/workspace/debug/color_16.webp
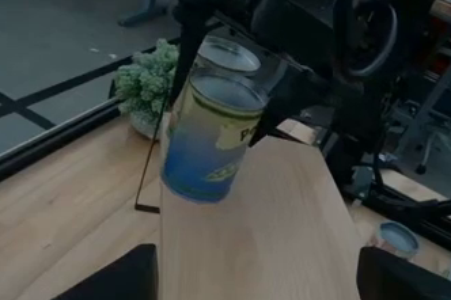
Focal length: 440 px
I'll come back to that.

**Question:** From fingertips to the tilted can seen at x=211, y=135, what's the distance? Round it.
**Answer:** 25 cm.

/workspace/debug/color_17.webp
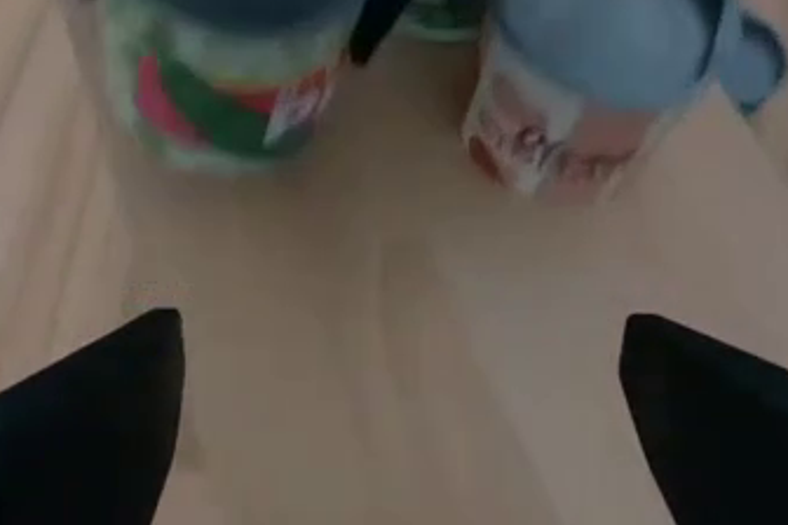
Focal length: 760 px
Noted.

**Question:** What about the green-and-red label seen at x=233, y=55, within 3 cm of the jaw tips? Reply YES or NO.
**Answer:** NO.

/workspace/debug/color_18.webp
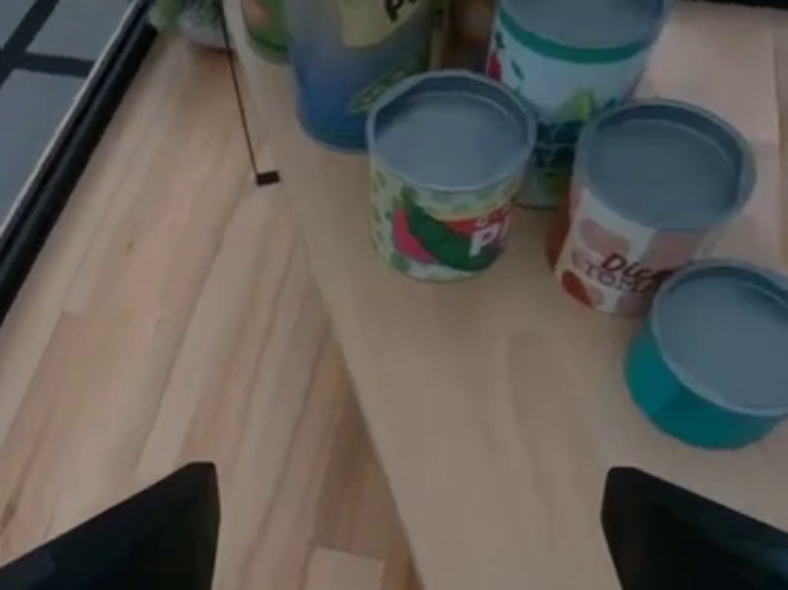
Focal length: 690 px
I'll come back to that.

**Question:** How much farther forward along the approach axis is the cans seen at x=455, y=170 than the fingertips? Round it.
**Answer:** 18 cm.

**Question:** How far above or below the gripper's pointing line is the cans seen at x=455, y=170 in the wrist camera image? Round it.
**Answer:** Nudge it 4 cm up.

